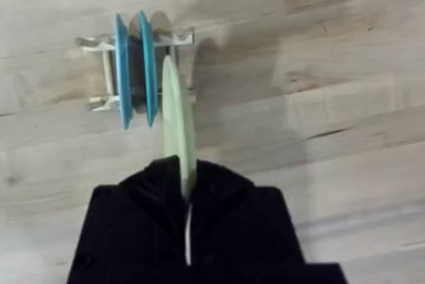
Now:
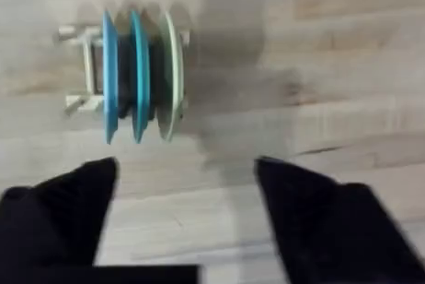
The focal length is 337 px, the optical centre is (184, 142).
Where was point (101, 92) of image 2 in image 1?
[117, 92]
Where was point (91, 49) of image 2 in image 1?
[109, 54]
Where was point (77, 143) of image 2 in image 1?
[103, 142]
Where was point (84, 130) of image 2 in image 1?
[108, 130]
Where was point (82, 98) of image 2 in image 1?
[103, 98]
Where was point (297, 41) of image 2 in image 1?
[291, 33]
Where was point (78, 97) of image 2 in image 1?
[100, 98]
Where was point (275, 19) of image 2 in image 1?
[269, 15]
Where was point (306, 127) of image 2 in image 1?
[311, 111]
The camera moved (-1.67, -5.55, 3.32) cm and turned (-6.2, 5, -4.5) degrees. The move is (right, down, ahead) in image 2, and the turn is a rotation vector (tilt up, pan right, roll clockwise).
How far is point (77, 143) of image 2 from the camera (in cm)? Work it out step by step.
In image 1: (103, 142)
Lens distortion: small
Corrected for the turn = (103, 142) rotated by (6.2, -5, 4.5) degrees = (72, 97)
Shift in y = 97 - 143 = -46 px
Pixels from centre = 97 - 142 = -45 px
Depth = (focal length · move down - pixels from centre · move ahead) / shift = (337 · (-5.55) - (-45) · 3.32) / (-46) = (-1870.35 - (-149.4)) / (-46) = -1720.95 / (-46) = 37.4 cm
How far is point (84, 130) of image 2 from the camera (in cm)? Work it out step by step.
In image 1: (108, 130)
Lens distortion: small
Corrected for the turn = (108, 130) rotated by (6.2, -5, 4.5) degrees = (78, 85)
Shift in y = 85 - 130 = -45 px
Pixels from centre = 85 - 142 = -57 px
Depth = (focal length · move down - pixels from centre · move ahead) / shift = (337 · (-5.55) - (-57) · 3.32) / (-45) = (-1870.35 - (-189.24)) / (-45) = -1681.11 / (-45) = 37.4 cm
